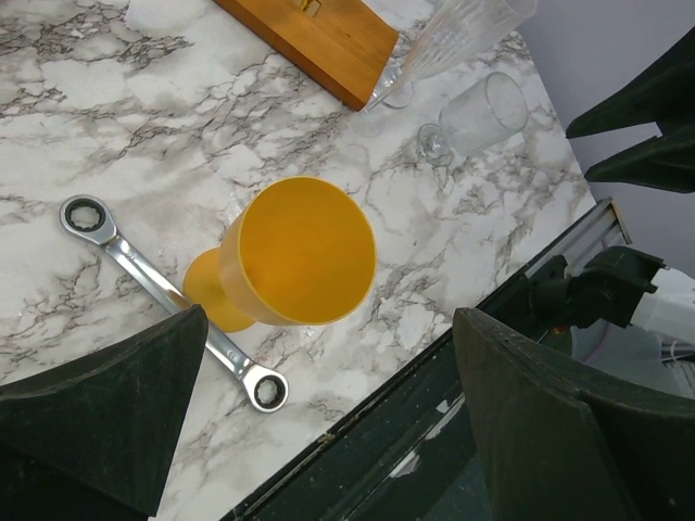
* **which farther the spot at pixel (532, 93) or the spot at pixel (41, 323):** the spot at pixel (532, 93)
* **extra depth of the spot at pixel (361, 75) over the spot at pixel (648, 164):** 16.9 centimeters
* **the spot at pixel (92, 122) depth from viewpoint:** 33.5 centimeters
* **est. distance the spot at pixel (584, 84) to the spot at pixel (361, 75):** 44.0 centimeters
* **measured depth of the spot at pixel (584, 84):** 68.4 centimeters
